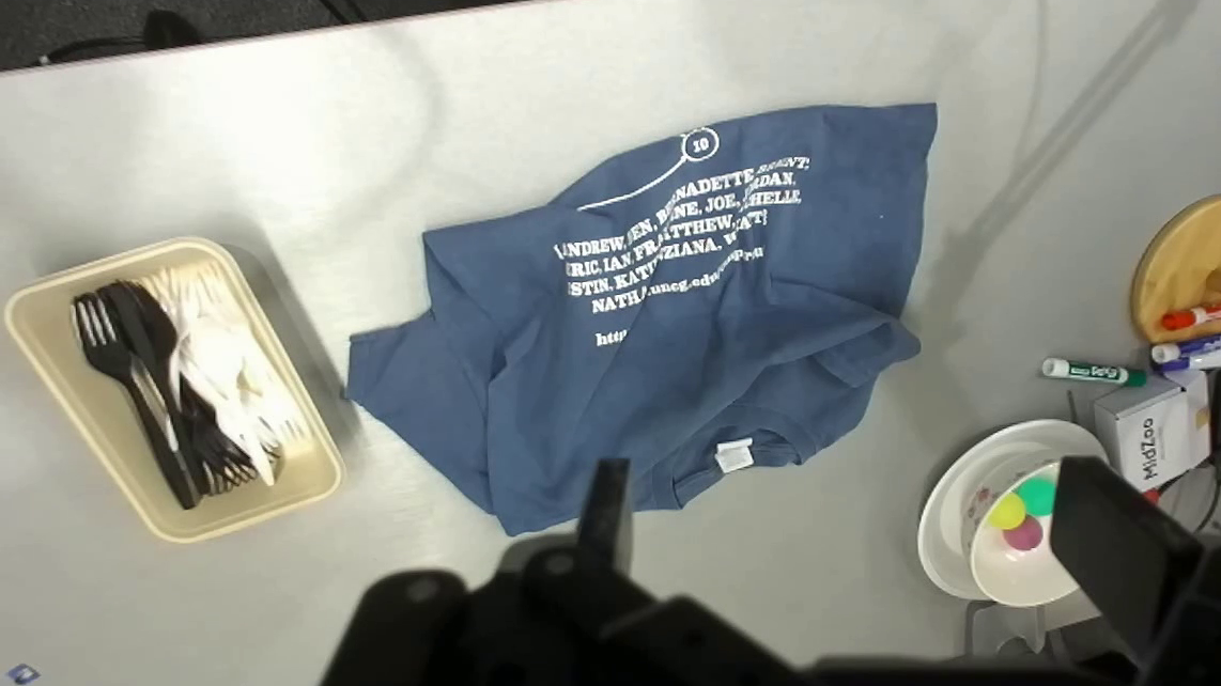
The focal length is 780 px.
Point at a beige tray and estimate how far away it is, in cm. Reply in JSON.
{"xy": [88, 393], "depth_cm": 58.3}
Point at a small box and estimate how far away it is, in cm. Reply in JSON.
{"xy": [1152, 417], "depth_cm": 81.6}
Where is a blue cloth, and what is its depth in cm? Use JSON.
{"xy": [658, 324], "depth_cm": 66.2}
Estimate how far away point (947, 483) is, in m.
0.826
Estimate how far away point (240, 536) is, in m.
0.688
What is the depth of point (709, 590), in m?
0.832
